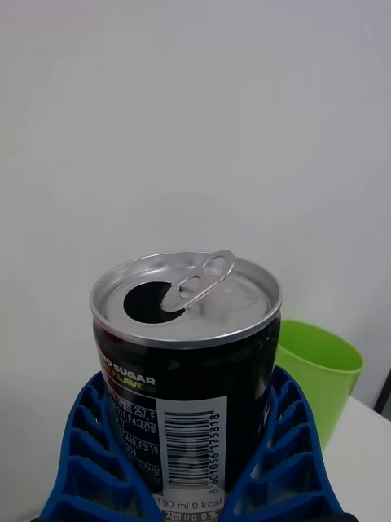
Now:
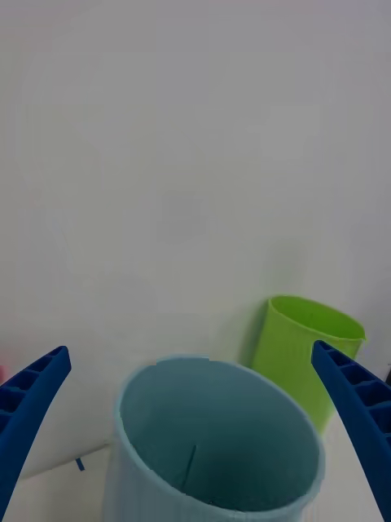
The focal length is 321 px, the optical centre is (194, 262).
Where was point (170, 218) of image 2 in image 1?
[160, 251]
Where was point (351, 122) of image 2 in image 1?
[350, 142]
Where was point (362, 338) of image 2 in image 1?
[361, 367]
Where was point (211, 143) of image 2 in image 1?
[203, 172]
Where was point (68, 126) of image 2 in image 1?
[45, 164]
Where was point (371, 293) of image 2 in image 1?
[368, 308]
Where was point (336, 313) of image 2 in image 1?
[334, 337]
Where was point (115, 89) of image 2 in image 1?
[97, 122]
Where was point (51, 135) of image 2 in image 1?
[26, 175]
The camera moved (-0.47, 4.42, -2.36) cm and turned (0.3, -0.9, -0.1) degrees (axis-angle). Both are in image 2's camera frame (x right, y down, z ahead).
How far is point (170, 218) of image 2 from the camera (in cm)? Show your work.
Match in image 1: (160, 251)
Lens distortion: small
Corrected for the turn = (160, 251) rotated by (-0.3, 0.9, 0.1) degrees = (165, 253)
Disparity in y = 253 - 218 = 35 px
Pixels from centre = 253 - 262 = -9 px
Depth = (focal length * move down - pixels from centre * move ahead) / disparity = (321 * 4.42 - (-9) * (-2.36)) / 35 = (1418.82 - 21.24) / 35 = 1397.58 / 35 = 39.9 cm
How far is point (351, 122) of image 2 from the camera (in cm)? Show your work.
Match in image 1: (350, 142)
Lens distortion: small
Corrected for the turn = (350, 142) rotated by (-0.3, 0.9, 0.1) degrees = (356, 143)
Disparity in y = 143 - 122 = 21 px
Pixels from centre = 143 - 262 = -119 px
Depth = (focal length * move down - pixels from centre * move ahead) / disparity = (321 * 4.42 - (-119) * (-2.36)) / 21 = (1418.82 - 280.84) / 21 = 1137.98 / 21 = 54.2 cm
